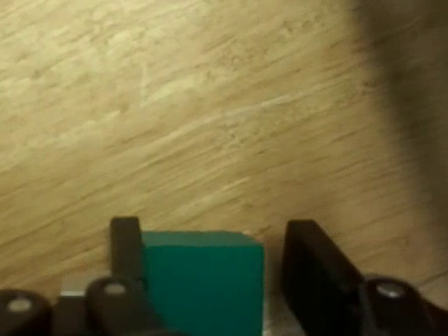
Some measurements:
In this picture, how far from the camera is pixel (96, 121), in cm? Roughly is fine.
About 18 centimetres from the camera.
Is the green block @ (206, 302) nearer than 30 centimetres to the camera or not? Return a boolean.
true
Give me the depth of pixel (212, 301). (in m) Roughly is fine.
0.16 metres.
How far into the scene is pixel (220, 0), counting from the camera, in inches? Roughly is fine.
Pixel (220, 0) sits about 7 inches away.
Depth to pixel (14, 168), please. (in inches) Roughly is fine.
Depth: 7 inches.
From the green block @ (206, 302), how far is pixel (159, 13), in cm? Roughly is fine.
approx 8 centimetres
